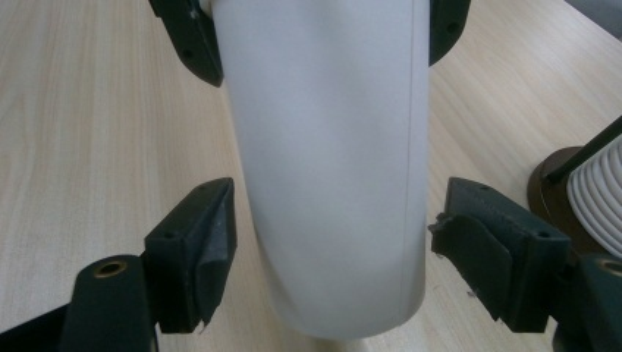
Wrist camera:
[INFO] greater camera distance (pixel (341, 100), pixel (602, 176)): pixel (602, 176)
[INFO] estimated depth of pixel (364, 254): 8.8 cm
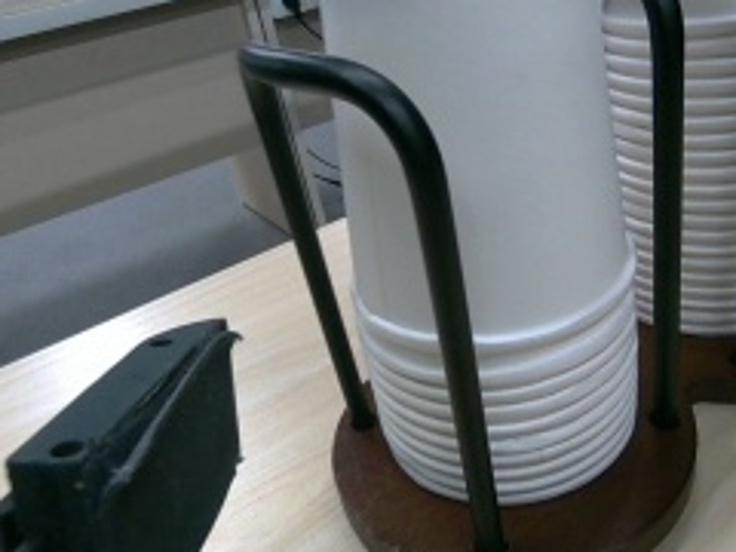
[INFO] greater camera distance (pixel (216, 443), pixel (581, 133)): pixel (581, 133)
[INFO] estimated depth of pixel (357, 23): 13.0 cm
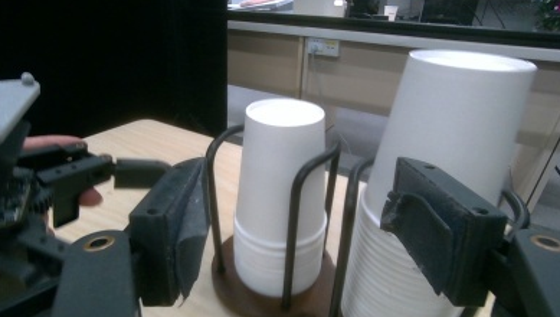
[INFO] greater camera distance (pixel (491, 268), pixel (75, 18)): pixel (75, 18)
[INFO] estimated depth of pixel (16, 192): 16.1 cm
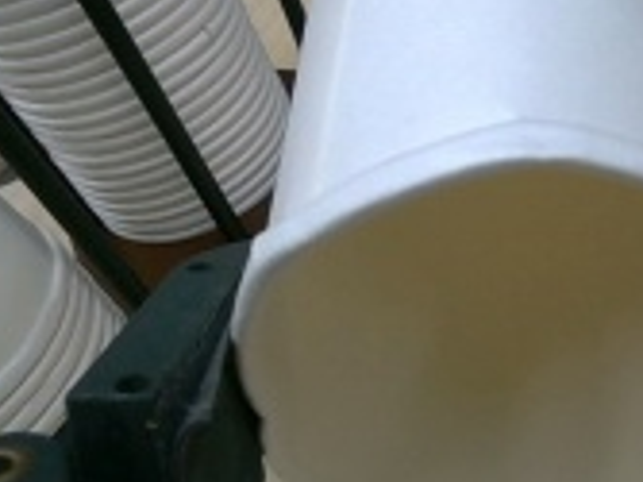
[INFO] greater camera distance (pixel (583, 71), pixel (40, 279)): pixel (40, 279)
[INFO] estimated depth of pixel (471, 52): 6.7 cm
